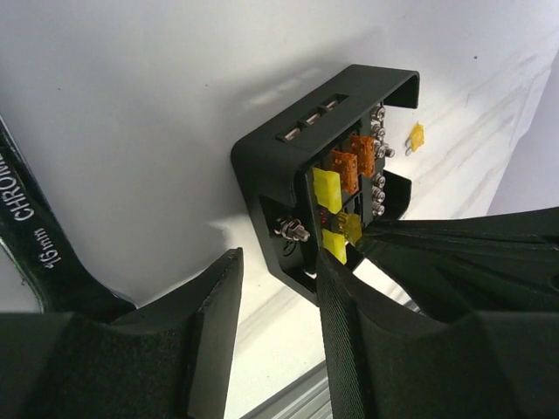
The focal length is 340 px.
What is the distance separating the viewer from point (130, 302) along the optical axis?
4.86 inches

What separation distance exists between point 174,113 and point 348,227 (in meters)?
0.089

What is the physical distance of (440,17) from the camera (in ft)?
0.689

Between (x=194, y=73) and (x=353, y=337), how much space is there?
0.092 m

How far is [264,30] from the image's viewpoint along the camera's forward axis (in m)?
0.123

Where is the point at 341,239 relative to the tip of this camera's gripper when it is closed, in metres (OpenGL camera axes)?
(0.034, 0.005, -0.006)

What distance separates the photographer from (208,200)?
0.443 feet

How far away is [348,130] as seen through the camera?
13.6 cm

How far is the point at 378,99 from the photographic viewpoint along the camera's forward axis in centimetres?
13.7

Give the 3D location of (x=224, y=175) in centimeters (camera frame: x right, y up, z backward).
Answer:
(-2.2, 1.4, -13.6)

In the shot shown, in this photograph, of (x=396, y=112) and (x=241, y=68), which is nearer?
(x=241, y=68)

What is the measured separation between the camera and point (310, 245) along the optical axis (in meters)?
0.151

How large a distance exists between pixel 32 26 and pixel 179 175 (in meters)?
0.056

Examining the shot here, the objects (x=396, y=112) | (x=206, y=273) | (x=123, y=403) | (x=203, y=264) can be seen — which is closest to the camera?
(x=123, y=403)

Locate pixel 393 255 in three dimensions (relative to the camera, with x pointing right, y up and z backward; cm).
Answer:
(5.2, -2.0, -15.7)

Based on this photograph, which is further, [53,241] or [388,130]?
[388,130]

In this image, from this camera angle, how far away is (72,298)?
103mm

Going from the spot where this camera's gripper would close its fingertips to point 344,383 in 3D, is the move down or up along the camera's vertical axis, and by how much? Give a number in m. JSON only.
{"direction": "down", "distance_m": 0.020}

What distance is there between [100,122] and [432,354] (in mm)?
98

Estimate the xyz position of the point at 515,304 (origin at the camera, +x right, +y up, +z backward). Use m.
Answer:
(0.080, -0.032, -0.115)

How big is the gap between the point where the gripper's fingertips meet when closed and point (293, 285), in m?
0.028

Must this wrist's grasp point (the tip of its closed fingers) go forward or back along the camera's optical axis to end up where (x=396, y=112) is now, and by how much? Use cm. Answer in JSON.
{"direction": "forward", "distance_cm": 6.8}

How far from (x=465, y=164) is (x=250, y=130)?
0.327 metres

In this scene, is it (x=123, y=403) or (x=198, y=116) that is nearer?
(x=123, y=403)

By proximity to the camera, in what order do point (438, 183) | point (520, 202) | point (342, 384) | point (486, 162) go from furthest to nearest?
1. point (520, 202)
2. point (486, 162)
3. point (438, 183)
4. point (342, 384)

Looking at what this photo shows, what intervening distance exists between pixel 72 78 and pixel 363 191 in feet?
0.396

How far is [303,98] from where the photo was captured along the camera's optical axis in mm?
149
